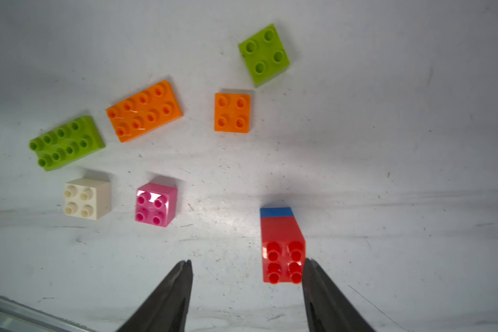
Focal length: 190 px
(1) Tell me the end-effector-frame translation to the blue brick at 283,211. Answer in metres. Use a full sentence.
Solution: In gripper coordinates, the offset from the fingertips to the blue brick at 283,211 is 0.032 m right, 0.031 m down and 0.081 m forward.
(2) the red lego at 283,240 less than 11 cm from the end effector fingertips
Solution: yes
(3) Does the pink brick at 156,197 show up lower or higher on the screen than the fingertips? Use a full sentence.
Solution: In the photo, the pink brick at 156,197 appears higher than the fingertips.
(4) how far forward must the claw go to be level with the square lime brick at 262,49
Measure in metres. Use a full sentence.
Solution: The forward offset of the square lime brick at 262,49 from the gripper's fingertips along the approach axis is 0.109 m.
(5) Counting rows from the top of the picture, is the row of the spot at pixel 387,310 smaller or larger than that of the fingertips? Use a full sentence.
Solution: The row number is larger for the spot at pixel 387,310.
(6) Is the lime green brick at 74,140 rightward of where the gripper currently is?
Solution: no
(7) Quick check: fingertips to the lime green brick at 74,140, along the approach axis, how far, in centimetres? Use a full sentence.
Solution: Along where the gripper points, the separation between its tips and the lime green brick at 74,140 is 10.6 cm.
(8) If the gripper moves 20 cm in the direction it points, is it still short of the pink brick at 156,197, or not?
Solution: no
